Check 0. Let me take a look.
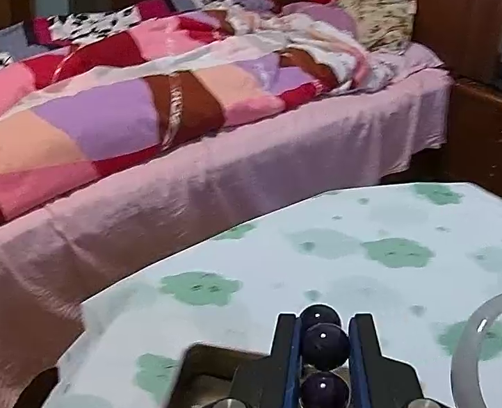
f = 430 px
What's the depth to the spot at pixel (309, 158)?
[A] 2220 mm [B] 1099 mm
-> [B] 1099 mm
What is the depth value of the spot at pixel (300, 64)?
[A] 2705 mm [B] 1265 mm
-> [B] 1265 mm
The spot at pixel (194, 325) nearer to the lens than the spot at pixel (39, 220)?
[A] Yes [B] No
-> [A] Yes
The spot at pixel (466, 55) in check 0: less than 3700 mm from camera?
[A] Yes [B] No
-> [A] Yes
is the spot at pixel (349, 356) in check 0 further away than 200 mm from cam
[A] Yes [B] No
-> [B] No
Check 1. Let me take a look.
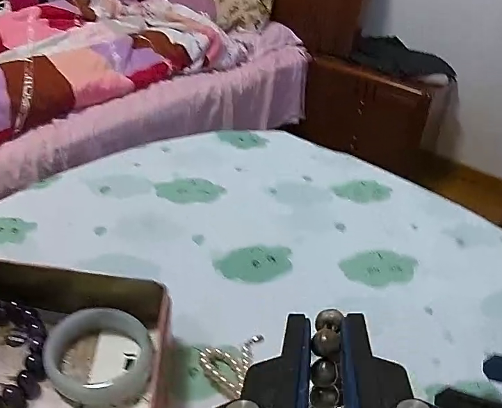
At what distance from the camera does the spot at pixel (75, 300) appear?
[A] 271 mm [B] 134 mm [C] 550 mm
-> [A] 271 mm
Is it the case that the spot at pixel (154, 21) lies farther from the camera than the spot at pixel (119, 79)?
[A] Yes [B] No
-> [A] Yes
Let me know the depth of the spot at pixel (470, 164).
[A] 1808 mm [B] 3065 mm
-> [A] 1808 mm
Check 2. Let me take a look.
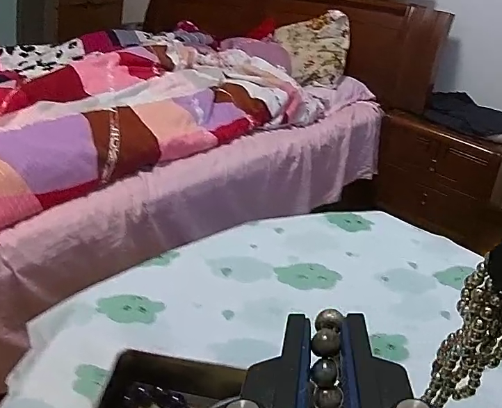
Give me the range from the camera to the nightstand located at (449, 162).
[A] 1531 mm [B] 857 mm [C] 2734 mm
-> [A] 1531 mm
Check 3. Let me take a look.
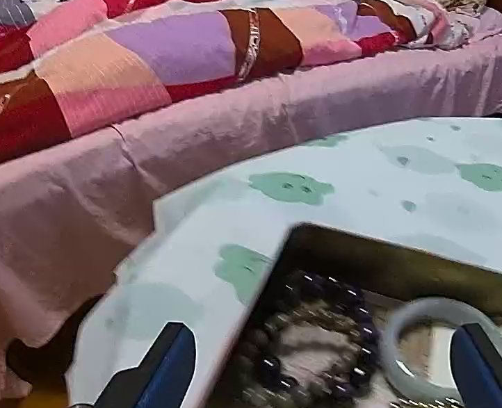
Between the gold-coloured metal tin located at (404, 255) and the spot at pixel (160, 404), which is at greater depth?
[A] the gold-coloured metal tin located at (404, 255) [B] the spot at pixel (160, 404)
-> [A] the gold-coloured metal tin located at (404, 255)
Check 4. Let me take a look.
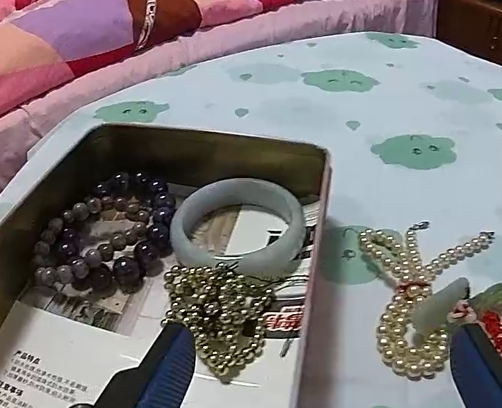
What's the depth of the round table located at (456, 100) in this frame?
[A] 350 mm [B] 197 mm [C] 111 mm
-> [A] 350 mm
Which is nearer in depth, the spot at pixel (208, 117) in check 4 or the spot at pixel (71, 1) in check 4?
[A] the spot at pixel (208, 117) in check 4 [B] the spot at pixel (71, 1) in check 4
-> [A] the spot at pixel (208, 117) in check 4
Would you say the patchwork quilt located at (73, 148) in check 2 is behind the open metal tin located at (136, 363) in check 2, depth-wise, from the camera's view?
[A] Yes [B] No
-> [A] Yes
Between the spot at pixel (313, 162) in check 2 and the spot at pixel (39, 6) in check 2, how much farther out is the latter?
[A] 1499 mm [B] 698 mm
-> [A] 1499 mm
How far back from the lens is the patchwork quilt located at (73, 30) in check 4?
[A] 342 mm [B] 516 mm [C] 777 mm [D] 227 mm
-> [C] 777 mm
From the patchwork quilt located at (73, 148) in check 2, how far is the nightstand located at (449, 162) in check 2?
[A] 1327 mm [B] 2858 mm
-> [A] 1327 mm
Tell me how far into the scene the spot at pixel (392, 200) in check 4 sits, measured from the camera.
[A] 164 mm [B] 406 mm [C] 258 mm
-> [C] 258 mm
